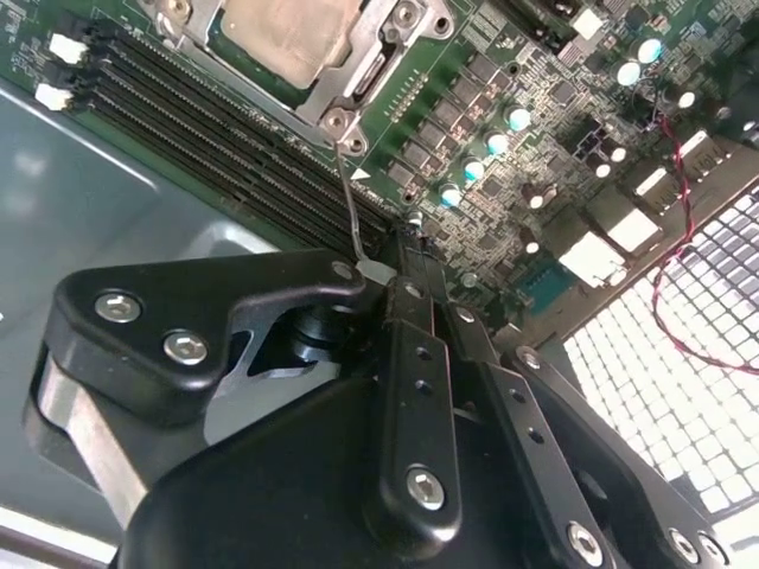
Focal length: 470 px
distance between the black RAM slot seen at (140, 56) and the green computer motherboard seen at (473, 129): 13.4 cm
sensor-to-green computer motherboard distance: 19.2 cm
